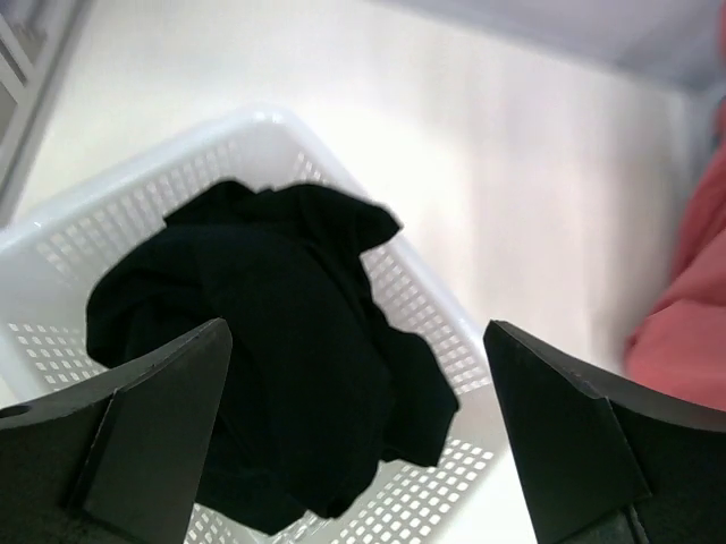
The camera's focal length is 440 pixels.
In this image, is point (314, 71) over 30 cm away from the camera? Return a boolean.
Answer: True
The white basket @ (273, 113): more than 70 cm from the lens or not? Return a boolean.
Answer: False
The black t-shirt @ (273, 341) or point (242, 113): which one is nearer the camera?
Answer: The black t-shirt @ (273, 341)
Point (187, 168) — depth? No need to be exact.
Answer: Approx. 35 cm
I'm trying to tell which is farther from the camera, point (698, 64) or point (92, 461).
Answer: Point (698, 64)
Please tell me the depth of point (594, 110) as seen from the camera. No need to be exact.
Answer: Approx. 63 cm
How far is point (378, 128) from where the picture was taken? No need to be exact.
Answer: Approx. 52 cm
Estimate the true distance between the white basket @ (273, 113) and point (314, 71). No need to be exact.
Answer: Approx. 19 cm
